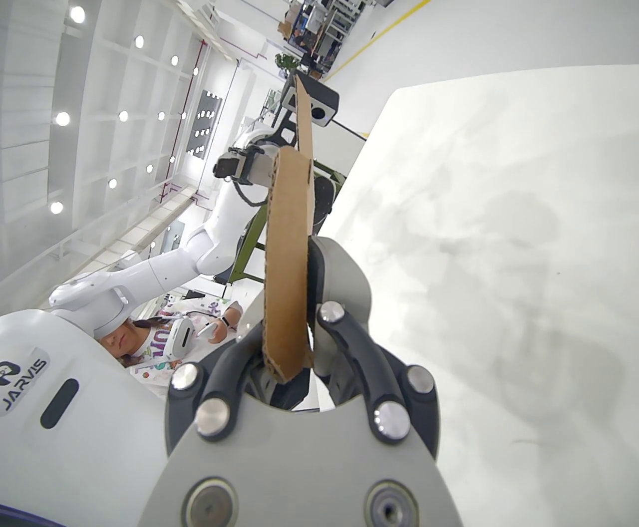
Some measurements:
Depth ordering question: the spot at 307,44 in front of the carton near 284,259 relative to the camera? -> No
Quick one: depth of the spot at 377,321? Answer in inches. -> 15.0 in
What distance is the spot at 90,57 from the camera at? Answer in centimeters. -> 328.0 cm
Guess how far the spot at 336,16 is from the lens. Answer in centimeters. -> 376.7 cm
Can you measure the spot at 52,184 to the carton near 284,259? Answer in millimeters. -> 5691 mm
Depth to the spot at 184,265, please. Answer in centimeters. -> 55.0 cm
